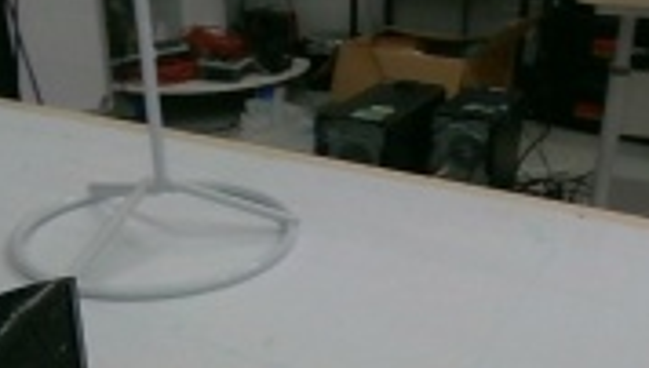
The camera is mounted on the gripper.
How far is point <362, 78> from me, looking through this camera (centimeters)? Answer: about 300.2 centimeters
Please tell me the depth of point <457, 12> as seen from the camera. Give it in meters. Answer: about 3.486 meters
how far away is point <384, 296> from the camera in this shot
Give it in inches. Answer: about 13.2 inches
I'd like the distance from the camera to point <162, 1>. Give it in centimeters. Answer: about 334.8 centimeters
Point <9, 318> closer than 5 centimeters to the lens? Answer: no
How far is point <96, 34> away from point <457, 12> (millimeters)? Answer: about 1542 millimeters
